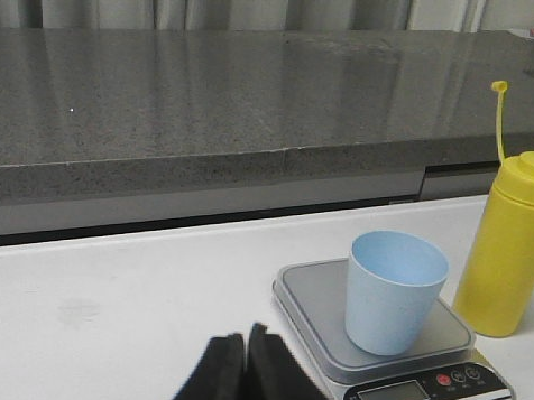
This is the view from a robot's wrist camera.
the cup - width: 69 mm
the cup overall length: 101 mm
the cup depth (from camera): 400 mm
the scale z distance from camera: 506 mm
